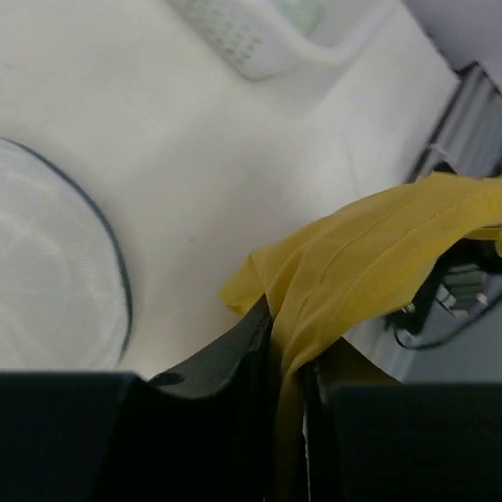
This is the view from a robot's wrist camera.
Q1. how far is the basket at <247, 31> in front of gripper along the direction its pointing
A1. around 21.9 cm

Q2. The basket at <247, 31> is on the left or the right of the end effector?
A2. left

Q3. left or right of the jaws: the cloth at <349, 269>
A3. right

